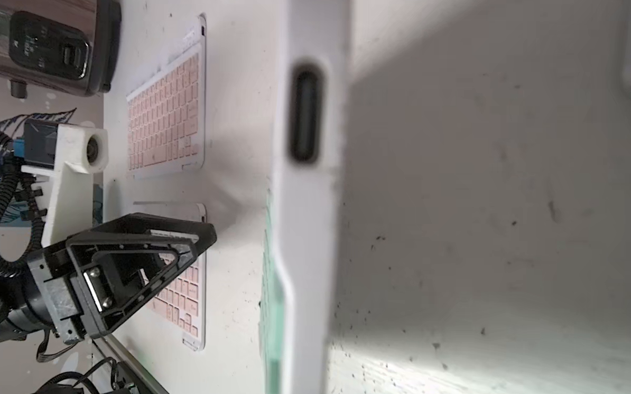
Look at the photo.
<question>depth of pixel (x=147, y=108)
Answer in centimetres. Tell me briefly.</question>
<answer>Looking through the camera, pixel (x=147, y=108) is about 48.4 centimetres away.</answer>
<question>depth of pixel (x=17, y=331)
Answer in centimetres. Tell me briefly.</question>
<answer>Looking through the camera, pixel (x=17, y=331) is about 25.3 centimetres away.</answer>
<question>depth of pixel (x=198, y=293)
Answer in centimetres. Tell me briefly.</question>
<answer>Looking through the camera, pixel (x=198, y=293) is about 36.5 centimetres away.</answer>
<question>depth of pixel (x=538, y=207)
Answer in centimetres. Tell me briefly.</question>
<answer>Looking through the camera, pixel (x=538, y=207) is about 16.6 centimetres away.</answer>
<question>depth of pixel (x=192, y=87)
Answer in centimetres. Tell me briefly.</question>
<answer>Looking through the camera, pixel (x=192, y=87) is about 39.3 centimetres away.</answer>
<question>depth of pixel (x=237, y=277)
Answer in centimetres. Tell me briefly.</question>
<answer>Looking through the camera, pixel (x=237, y=277) is about 32.2 centimetres away.</answer>
